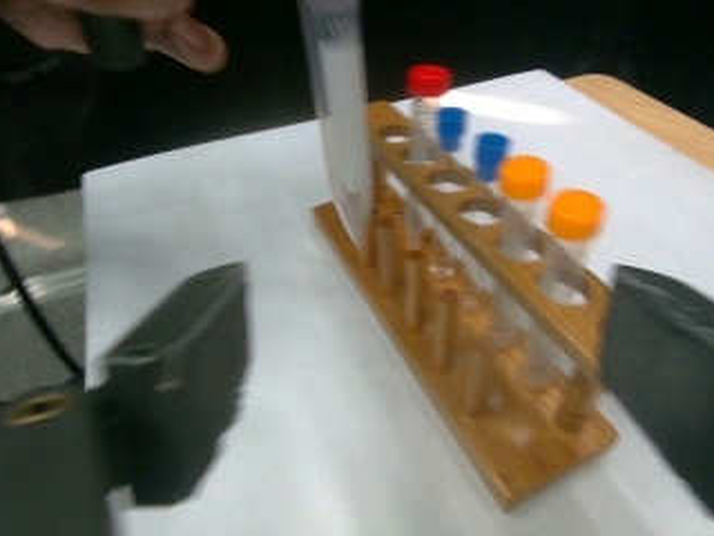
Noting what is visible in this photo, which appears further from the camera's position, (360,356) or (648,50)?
(648,50)

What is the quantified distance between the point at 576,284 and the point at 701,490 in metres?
0.141

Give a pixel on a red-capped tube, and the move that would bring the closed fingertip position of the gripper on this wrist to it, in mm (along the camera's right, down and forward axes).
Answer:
(429, 83), offset (25, -103, 141)

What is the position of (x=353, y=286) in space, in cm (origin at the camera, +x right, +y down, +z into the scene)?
(-0.2, 1.3, 33.0)

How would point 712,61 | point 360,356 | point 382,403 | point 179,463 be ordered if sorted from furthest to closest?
point 712,61
point 360,356
point 382,403
point 179,463

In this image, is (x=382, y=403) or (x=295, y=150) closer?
(x=382, y=403)

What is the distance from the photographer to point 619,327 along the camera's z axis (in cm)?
8.3

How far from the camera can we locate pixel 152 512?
23.5 cm

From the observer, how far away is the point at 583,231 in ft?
0.585

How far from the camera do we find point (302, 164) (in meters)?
0.443

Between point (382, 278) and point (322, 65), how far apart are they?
0.547 feet

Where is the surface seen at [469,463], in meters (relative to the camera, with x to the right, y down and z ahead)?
(0.056, 0.097, 0.240)

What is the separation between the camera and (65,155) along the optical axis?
124.2 centimetres

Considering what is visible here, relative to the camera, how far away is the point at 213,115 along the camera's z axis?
1.175 metres

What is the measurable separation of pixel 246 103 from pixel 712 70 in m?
1.208

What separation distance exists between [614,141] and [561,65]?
3.971 feet

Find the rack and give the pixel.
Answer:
(462, 336)

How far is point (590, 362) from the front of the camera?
0.179m

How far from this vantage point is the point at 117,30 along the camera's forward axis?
0.213 metres
